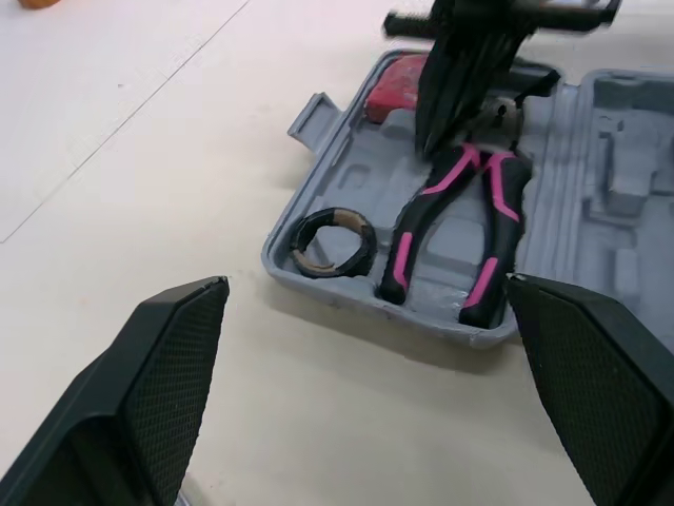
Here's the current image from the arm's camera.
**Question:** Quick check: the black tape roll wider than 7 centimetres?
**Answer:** no

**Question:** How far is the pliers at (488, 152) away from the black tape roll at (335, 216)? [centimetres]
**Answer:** 9.2 centimetres

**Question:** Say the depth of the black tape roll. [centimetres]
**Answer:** 22.5 centimetres

